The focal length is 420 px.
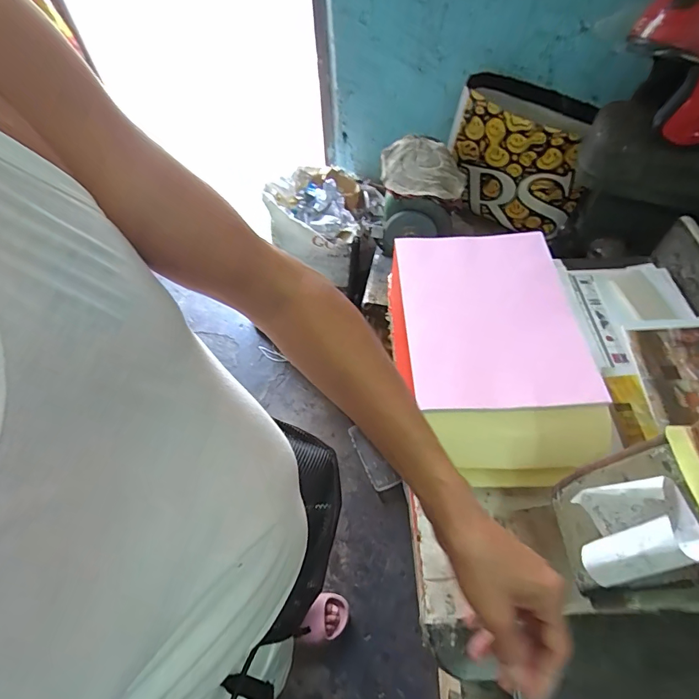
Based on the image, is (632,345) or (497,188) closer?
(632,345)

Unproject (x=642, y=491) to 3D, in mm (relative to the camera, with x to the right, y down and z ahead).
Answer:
(211, 102, 303)

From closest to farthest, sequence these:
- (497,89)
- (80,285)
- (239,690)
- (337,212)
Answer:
(80,285) → (239,690) → (497,89) → (337,212)

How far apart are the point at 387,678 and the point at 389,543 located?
13.36 inches

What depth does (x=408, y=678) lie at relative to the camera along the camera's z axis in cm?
113.8

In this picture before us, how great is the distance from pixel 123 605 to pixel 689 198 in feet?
3.271

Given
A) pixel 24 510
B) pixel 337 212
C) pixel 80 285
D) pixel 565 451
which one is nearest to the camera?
pixel 24 510

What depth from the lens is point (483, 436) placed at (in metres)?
0.470

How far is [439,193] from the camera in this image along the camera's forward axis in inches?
34.64

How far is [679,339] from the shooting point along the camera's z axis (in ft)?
2.057

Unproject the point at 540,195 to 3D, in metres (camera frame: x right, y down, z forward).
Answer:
(0.463, -0.372, 1.021)

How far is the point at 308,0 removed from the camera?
50.72 inches

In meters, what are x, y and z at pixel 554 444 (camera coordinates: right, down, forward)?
(0.224, 0.103, 0.459)

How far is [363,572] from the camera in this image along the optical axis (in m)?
1.294

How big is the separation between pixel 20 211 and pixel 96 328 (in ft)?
0.177

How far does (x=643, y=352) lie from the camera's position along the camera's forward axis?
2.056 feet

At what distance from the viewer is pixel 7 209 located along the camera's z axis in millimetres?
166

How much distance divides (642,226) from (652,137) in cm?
17.2

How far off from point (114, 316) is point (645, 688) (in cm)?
61.0

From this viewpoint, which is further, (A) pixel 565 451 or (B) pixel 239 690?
(A) pixel 565 451

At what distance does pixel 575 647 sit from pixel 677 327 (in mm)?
470

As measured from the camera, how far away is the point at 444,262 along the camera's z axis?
1.954ft

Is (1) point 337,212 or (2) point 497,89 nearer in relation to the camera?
(2) point 497,89
